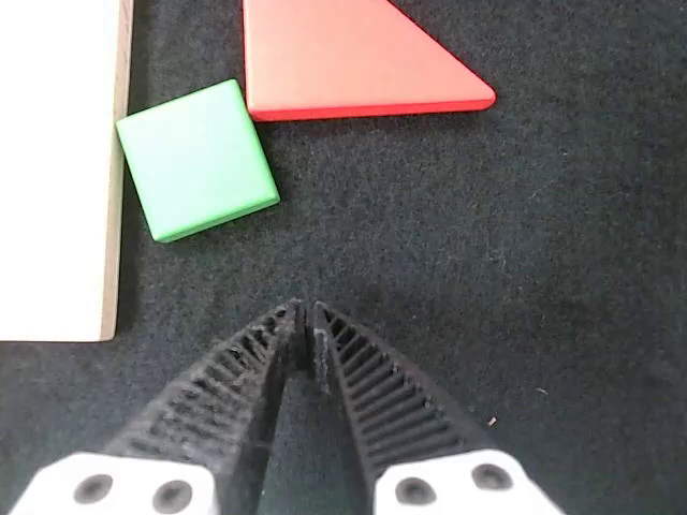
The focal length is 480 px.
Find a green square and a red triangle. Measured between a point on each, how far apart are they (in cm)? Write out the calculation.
Green square: pixel (195, 160), depth ≈ 14.3 cm
Red triangle: pixel (341, 56), depth ≈ 14.8 cm
Gap in the image plane ≈ 5.4 cm
Depth gap = 14.8 − 14.3 = 0.5 cm
Straight-line distance = √(gap in the image plane² + depth gap²) = √(5.4² + 0.5²) = 5.4 cm
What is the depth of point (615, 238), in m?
0.15
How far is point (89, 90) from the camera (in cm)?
14.6
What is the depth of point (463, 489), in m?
0.07
